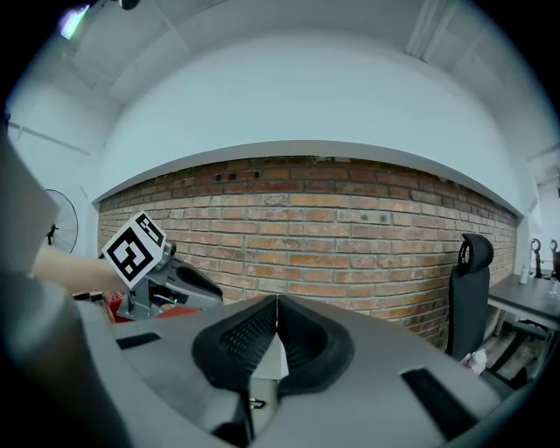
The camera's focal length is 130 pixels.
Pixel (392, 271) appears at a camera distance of 42.0 cm.
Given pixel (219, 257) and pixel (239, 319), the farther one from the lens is pixel (219, 257).
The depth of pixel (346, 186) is 47.2 cm.
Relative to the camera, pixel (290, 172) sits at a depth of 51.1 cm.
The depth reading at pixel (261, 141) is 39.5 cm.
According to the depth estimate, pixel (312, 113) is 37.4 cm from the camera.
